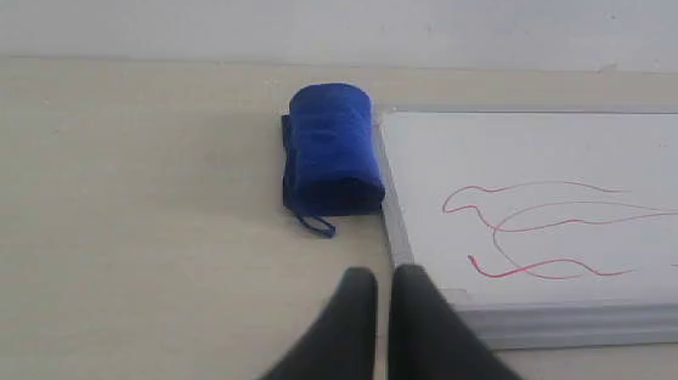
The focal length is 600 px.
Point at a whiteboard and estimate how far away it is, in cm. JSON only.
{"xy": [583, 157], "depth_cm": 53.9}
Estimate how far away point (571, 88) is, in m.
0.67
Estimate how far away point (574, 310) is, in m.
0.38
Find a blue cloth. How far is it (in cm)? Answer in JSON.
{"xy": [331, 148], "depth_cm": 44.8}
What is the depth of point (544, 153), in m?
0.54
